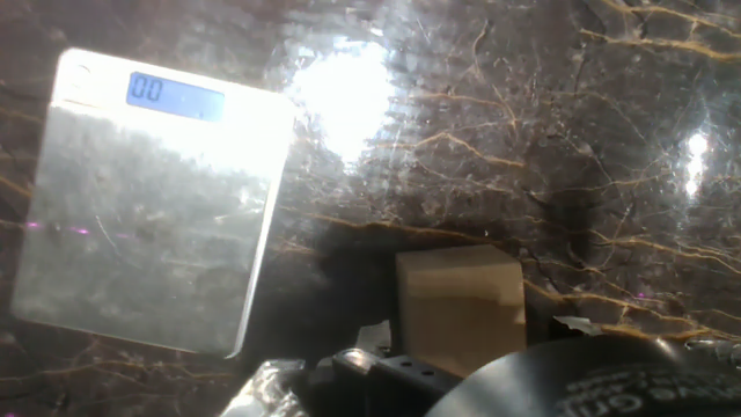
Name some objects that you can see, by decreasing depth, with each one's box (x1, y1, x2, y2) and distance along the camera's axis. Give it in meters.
1. silver digital kitchen scale: [12, 50, 295, 357]; 0.240 m
2. brown cardboard box: [397, 246, 526, 376]; 0.214 m

